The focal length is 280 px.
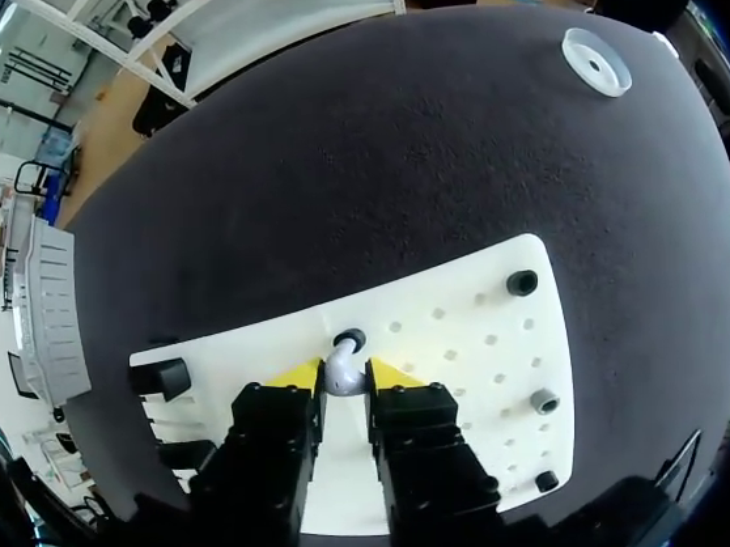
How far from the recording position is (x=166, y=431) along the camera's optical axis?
15.4 cm

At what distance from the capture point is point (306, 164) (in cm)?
14.3

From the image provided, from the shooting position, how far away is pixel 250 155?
0.151m

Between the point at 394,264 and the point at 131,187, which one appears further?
the point at 131,187

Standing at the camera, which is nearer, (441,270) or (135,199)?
(441,270)

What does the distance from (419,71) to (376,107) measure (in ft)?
0.129

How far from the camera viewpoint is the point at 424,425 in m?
0.079

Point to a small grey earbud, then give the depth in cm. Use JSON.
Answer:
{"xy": [342, 374], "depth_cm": 10.0}

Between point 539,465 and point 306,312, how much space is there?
0.161 metres

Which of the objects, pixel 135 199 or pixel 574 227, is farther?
pixel 135 199

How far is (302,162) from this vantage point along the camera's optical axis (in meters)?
0.144

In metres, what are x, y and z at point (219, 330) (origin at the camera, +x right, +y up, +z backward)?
(-0.089, -0.036, -0.151)

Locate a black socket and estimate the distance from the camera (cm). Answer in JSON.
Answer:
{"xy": [359, 334], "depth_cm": 12.5}

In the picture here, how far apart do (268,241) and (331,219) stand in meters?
0.038

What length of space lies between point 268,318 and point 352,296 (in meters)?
0.051

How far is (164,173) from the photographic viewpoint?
16.9 centimetres

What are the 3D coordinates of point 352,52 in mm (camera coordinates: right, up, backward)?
(-7, 147, -141)

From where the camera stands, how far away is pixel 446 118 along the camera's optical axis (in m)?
0.129

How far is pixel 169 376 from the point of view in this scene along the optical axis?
12.8cm
